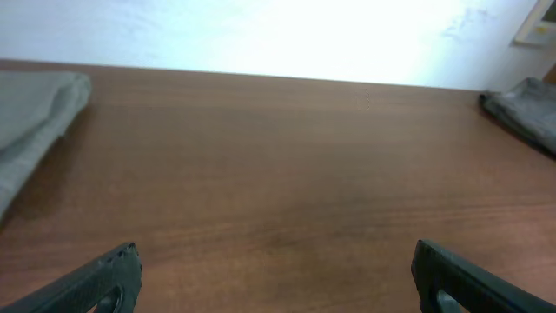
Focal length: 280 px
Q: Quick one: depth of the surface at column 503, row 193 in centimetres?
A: 41.0 centimetres
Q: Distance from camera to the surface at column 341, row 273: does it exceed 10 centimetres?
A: yes
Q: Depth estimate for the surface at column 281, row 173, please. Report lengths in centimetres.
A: 36.1 centimetres
